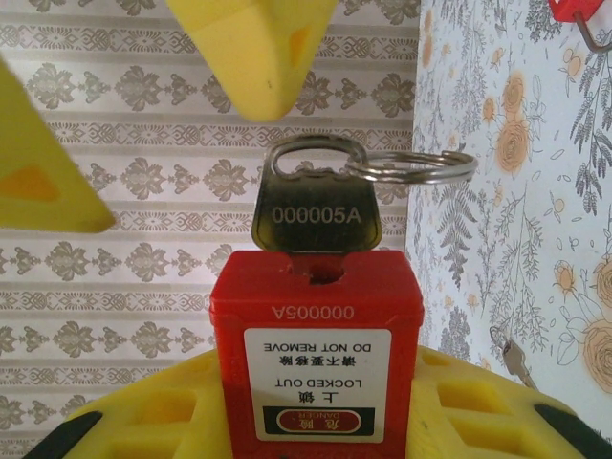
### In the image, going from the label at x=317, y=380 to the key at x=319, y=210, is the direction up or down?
up

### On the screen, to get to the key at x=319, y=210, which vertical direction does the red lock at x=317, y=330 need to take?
up

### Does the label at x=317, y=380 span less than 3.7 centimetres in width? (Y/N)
Y

